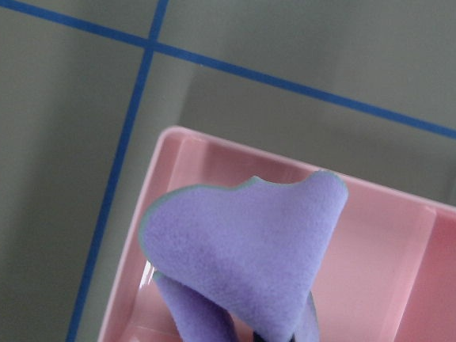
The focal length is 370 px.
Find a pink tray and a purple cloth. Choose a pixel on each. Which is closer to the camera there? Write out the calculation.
Pink tray: pixel (385, 230), depth ≈ 41.8 cm
Purple cloth: pixel (249, 248), depth ≈ 16.9 cm
Comparison: 16.9 < 41.8
Closer to the camera: purple cloth
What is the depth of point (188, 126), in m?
0.396
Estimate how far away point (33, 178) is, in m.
0.388
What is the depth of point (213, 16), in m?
0.390
